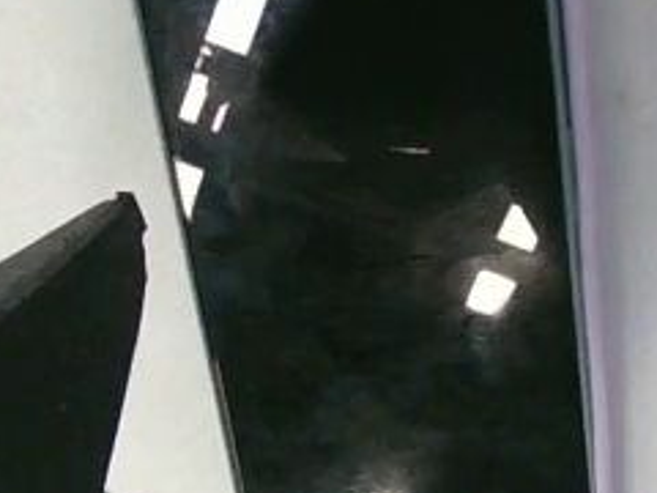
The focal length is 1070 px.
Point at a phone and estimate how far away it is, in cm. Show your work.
Position in the image: (351, 28)
Edges: (190, 264), (580, 230)
Size in the image = sqrt((580 - 190)^2 + (264 - 230)^2) = 391 px
Physical size ≈ 7.1 cm
Depth = focal length * physical size / size in the image = 1070 * 7.1 / 391 = 19.4 cm
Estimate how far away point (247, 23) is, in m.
0.181
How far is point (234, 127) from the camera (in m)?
0.187
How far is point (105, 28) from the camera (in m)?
0.212
